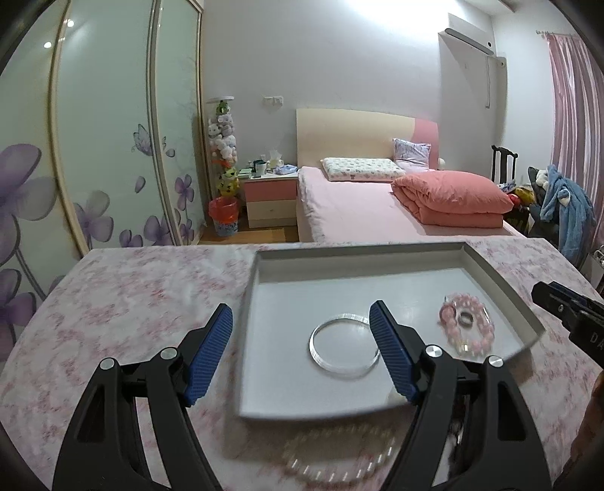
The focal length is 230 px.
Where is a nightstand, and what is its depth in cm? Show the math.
Location: (271, 195)
Opposite edges: (269, 173), (273, 226)
Span in pixels = sqrt((273 - 269)^2 + (226 - 173)^2) = 53 px
True span: about 46.8 cm
Depth = focal length * true span / span in pixels = 230 * 46.8 / 53 = 203.1 cm
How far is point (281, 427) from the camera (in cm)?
13.7
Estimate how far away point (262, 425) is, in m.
0.139
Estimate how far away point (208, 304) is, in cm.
25.8
